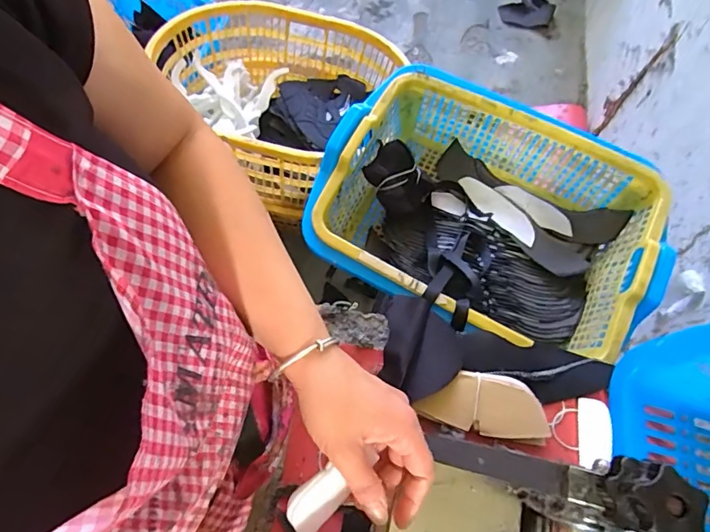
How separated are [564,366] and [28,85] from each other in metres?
0.611

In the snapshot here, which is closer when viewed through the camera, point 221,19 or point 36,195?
point 36,195

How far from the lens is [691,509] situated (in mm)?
255

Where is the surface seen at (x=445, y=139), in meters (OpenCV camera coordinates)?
(0.173, -0.243, 0.898)

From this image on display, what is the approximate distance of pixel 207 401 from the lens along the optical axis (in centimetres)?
25.8

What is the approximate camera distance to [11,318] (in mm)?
181

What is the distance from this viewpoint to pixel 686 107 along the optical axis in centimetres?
105.6

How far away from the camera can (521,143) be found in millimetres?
834

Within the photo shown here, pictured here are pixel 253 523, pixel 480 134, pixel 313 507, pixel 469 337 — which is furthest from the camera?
pixel 480 134

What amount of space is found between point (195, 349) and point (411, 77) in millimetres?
691

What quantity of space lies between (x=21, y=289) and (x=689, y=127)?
1250mm

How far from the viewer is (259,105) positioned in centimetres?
118.1

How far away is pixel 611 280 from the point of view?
761 millimetres

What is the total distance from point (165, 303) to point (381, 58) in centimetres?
106.5

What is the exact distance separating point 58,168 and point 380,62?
42.35 inches

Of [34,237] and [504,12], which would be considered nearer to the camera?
[34,237]

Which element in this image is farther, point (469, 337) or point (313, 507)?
point (469, 337)

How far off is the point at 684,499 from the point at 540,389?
0.340 meters

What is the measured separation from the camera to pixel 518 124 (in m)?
0.801

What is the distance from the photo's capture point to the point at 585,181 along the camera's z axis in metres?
0.833

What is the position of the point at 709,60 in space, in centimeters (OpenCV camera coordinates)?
(75.4, -44.0, 101.1)

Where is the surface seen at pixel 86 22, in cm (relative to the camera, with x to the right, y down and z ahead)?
(-13.7, -12.5, 22.9)

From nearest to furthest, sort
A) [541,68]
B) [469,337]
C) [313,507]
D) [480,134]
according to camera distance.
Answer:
[313,507] < [469,337] < [480,134] < [541,68]
